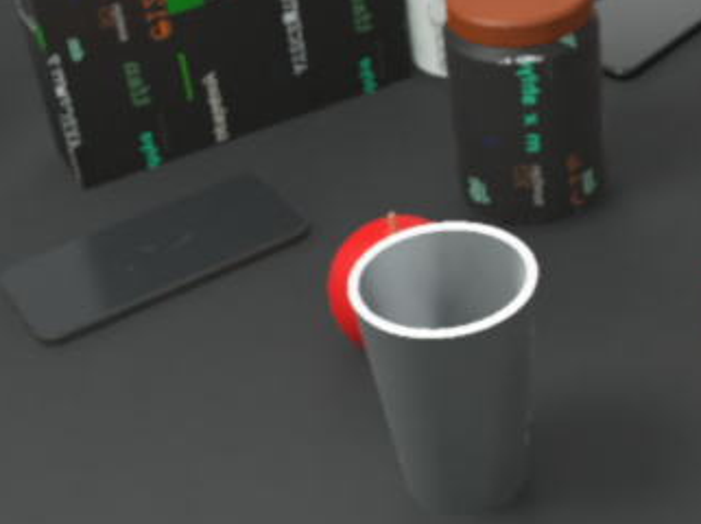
Prompt: Check whether the distance from the camera to the point at 479,280 is below 50in.
Response: Yes

Prompt: Work out how far the cup @ 453,374 is from the camera's viewpoint. (Unit: inches)
Response: 24.3in

Prompt: How far do you reckon the point at 568,199 is from the cup @ 453,374? (Unit: inches)
Response: 9.3in

Prompt: From the camera, how far is the point at 3,77? (Unit: inches)
Response: 41.6in

Prompt: Work out whether the point at 634,9 or the point at 568,199 is the more distant one.
Response: The point at 634,9

Prompt: depth of the point at 638,459
(Unit: inches)
Response: 27.1in

Prompt: I'd like to know which is nearer the camera: the point at 271,409 or the point at 643,64.
Response: The point at 271,409

